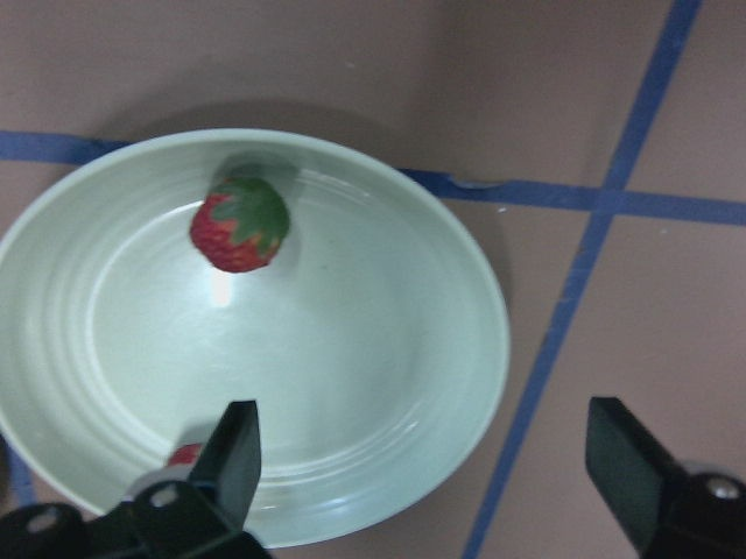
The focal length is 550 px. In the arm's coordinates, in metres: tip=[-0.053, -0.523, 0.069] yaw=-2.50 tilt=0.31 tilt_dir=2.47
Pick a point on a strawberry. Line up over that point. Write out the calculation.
Strawberry: at (239, 227)
Where the gripper would land: (400, 291)
Offset right in the picture ≈ -0.054 m
Offset up in the picture ≈ 0.040 m
Picture right, in the arm's axes = (cos(yaw), sin(yaw)) = (cos(-2.50), sin(-2.50)) = (-0.801, -0.598)
Picture up, in the arm's axes = (-sin(yaw), cos(yaw)) = (0.598, -0.801)
Move = offset right × picture right + offset up × picture up = -0.054 × (-0.801, -0.598) + 0.040 × (0.598, -0.801) = (0.067, 0.000) m
Target = tip + move = (-0.053, -0.523) + (0.067, 0.000) = (0.014, -0.523) m
Length of the move = √(0.067² + 0.000²) = 0.067 m
Lined up to begin with (within 0.02 m)? 0.067 ≥ 0.02, so no
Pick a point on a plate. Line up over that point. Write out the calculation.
Plate: at (366, 340)
Where the gripper would land: (400, 291)
Offset right in the picture ≈ -0.014 m
Offset up in the picture ≈ -0.024 m
Picture right, in the arm's axes = (cos(yaw), sin(yaw)) = (cos(-2.50), sin(-2.50)) = (-0.801, -0.598)
Picture up, in the arm's axes = (-sin(yaw), cos(yaw)) = (0.598, -0.801)
Move = offset right × picture right + offset up × picture up = -0.014 × (-0.801, -0.598) + (-0.024) × (0.598, -0.801) = (-0.003, 0.028) m
Target = tip + move = (-0.053, -0.523) + (-0.003, 0.028) = (-0.056, -0.495) m
Length of the move = √((-0.003)² + 0.028²) = 0.028 m
Lined up to begin with (within 0.02 m)? 0.028 ≥ 0.02, so no
